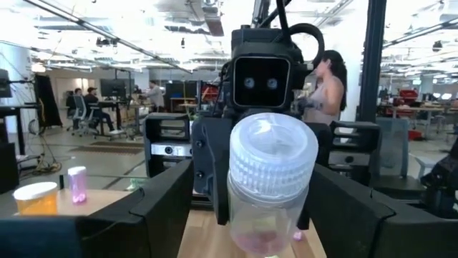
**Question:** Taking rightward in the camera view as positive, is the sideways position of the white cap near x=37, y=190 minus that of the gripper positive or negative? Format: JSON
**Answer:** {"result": "negative"}

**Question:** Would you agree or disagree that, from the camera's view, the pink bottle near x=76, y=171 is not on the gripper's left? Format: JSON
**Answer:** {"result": "disagree"}

